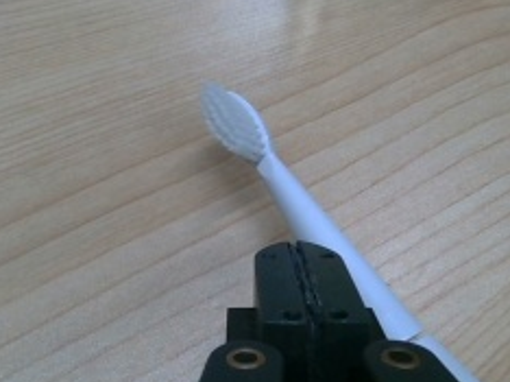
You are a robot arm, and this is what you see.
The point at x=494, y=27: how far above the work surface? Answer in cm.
0.0

